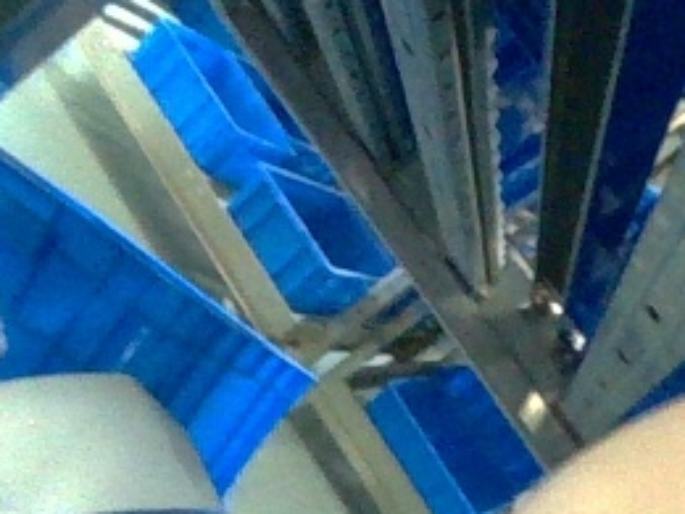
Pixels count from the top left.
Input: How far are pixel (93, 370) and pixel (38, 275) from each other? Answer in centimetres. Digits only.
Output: 7.4
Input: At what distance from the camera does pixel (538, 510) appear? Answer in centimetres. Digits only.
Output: 8.7
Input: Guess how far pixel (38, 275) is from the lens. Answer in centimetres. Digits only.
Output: 70.4
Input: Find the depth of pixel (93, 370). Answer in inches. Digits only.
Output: 27.1
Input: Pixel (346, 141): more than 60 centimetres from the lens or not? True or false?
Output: True.
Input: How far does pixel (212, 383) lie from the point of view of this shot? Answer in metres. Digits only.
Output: 0.758
